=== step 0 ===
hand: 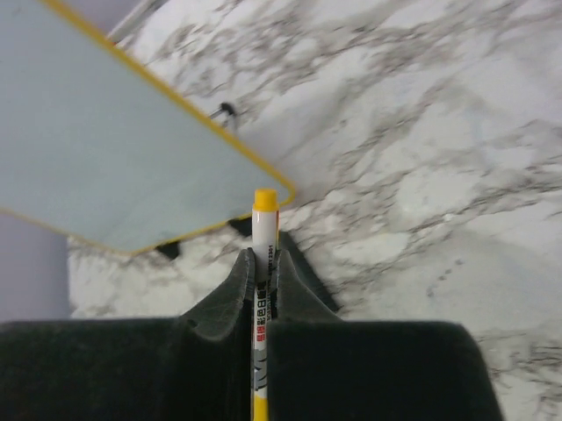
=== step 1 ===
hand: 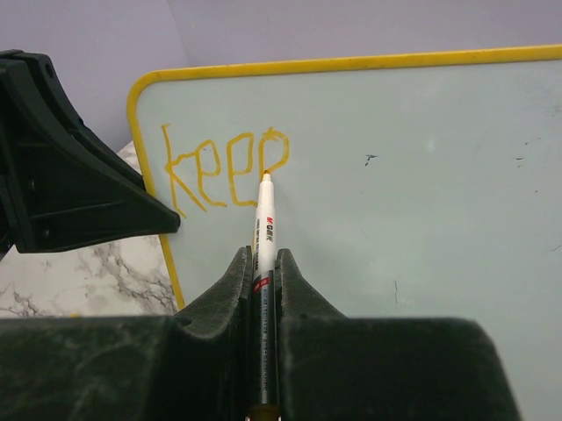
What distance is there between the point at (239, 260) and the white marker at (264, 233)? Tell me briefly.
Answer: Roughly 3.0 cm.
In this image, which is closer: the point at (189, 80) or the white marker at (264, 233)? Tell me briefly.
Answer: Going with the white marker at (264, 233).
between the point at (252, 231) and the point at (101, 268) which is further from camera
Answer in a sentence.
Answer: That would be the point at (101, 268).
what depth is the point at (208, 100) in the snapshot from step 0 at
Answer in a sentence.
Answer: I'd say 45.9 cm.
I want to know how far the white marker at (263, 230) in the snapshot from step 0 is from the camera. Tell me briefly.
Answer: Maybe 14.2 cm.
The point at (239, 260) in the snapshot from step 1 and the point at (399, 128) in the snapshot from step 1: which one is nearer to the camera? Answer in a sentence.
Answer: I'd say the point at (239, 260) in the snapshot from step 1.
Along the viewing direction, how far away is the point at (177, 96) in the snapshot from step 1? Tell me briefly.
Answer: Looks like 18.9 cm.
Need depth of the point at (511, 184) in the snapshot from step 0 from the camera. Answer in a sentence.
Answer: The camera is 25.6 cm from the point at (511, 184) in the snapshot from step 0.
